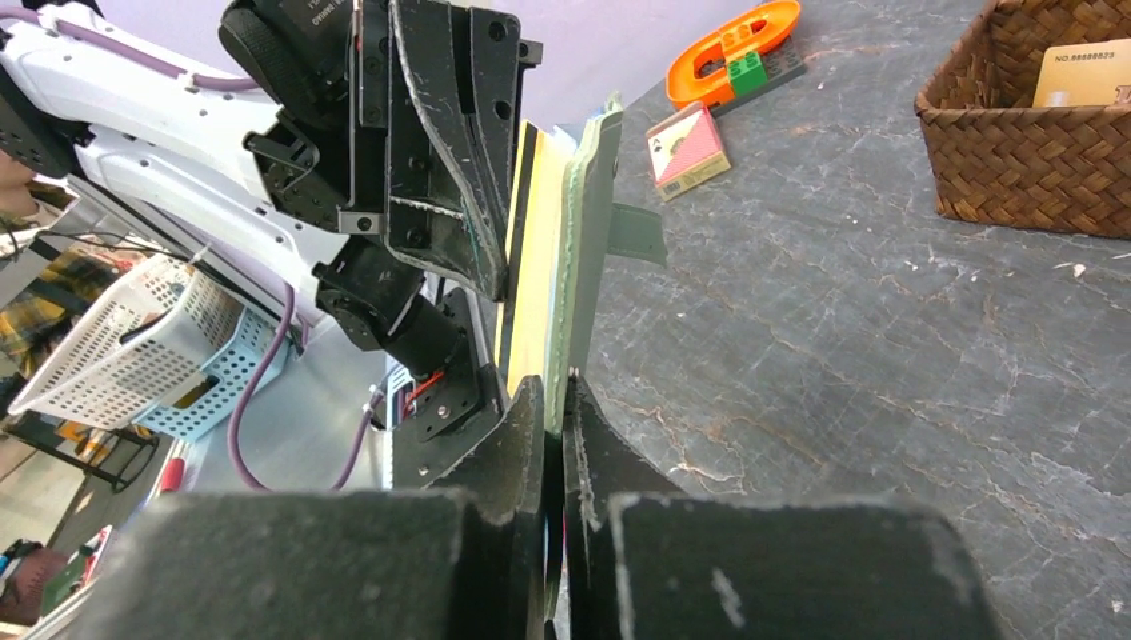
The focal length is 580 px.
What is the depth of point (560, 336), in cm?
11.9
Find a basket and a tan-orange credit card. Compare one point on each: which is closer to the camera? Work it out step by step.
Basket: pixel (104, 380), depth ≈ 72.0 cm
Tan-orange credit card: pixel (1086, 70), depth ≈ 30.6 cm
Comparison: 30.6 < 72.0
Closer: tan-orange credit card
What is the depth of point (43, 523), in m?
3.734
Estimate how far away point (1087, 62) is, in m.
0.305
